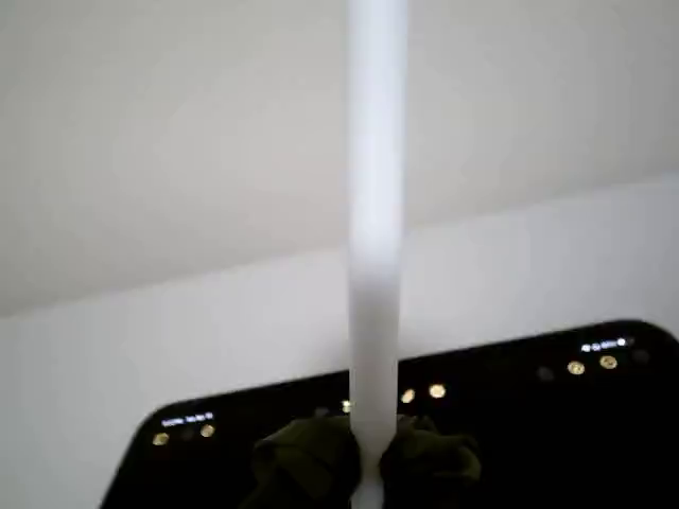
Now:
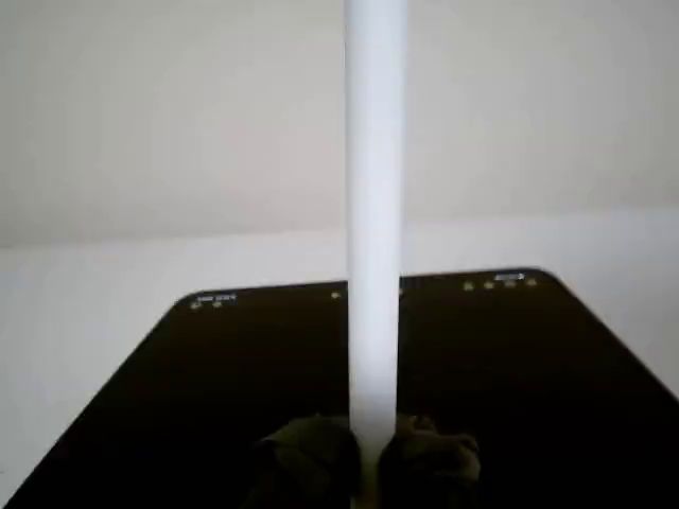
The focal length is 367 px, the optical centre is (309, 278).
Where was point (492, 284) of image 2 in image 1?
[582, 366]
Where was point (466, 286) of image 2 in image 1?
[541, 372]
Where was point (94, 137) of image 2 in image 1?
[33, 197]
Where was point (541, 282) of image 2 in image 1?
[655, 361]
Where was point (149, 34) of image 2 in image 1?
[62, 60]
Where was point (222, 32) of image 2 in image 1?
[153, 39]
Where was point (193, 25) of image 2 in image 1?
[114, 37]
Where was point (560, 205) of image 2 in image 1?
[630, 190]
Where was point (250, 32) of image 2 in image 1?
[190, 32]
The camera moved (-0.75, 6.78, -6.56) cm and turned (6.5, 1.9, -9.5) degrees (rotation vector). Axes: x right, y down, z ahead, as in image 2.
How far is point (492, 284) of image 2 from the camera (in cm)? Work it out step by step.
Same point in image 1: (582, 366)
Lens distortion: small
Corrected for the turn = (582, 366) rotated by (-6.5, -1.9, 9.5) degrees = (552, 453)
Parallax in y = 453 - 284 = 169 px
Pixels from centre = 453 - 278 = 175 px
Depth = (focal length * move down - pixels from centre * move ahead) / parallax = (367 * 6.78 - 175 * (-6.56)) / 169 = (2488.26 - (-1148)) / 169 = 3636.26 / 169 = 21.5 cm
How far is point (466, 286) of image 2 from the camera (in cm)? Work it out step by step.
Same point in image 1: (541, 372)
Lens distortion: small
Corrected for the turn = (541, 372) rotated by (-6.5, -1.9, 9.5) degrees = (511, 453)
Parallax in y = 453 - 286 = 167 px
Pixels from centre = 453 - 278 = 175 px
Depth = (focal length * move down - pixels from centre * move ahead) / parallax = (367 * 6.78 - 175 * (-6.56)) / 167 = (2488.26 - (-1148)) / 167 = 3636.26 / 167 = 21.8 cm
